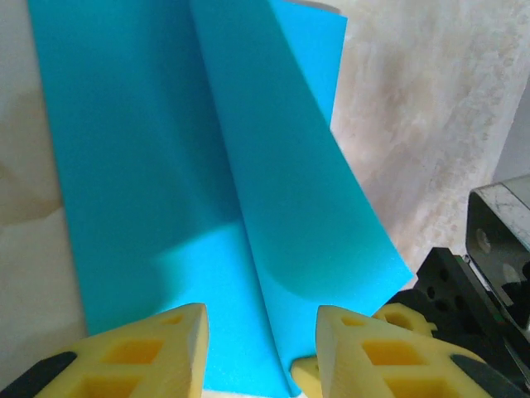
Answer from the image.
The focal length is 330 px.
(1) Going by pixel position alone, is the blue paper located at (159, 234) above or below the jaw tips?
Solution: In the picture, the blue paper located at (159, 234) is above the jaw tips.
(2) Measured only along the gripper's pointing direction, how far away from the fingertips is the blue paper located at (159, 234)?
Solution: Close to 0.3 inches.
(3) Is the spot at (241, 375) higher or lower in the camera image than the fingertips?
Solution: The spot at (241, 375) is lower in the camera image.
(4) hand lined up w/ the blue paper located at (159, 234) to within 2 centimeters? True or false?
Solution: False
